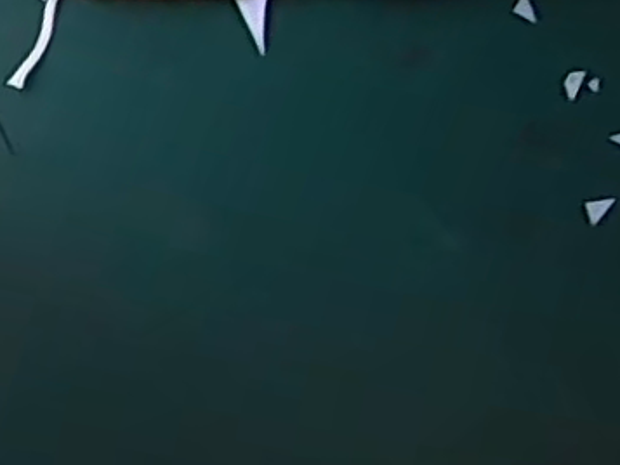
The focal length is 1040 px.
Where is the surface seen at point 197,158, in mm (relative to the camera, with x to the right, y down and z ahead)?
(-34, -23, 315)

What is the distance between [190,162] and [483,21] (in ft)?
0.334

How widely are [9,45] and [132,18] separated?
0.039m

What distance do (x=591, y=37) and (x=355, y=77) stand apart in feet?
0.242

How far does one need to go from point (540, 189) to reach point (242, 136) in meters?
0.091

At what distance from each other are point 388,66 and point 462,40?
25 mm

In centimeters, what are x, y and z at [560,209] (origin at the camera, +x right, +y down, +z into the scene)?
(7.3, -0.7, 31.5)

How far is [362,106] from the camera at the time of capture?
322 mm

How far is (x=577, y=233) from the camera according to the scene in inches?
12.30

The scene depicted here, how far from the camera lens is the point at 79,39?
1.031 feet

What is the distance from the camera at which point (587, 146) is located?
319mm

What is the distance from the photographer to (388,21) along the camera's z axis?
327mm

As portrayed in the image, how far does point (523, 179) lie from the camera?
1.047ft

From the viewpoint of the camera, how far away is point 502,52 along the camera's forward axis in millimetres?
328

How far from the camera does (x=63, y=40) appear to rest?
314 mm

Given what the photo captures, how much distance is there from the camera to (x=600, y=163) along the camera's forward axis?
317mm

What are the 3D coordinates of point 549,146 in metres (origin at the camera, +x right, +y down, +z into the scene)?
(0.072, -0.026, 0.321)

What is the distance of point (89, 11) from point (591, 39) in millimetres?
155
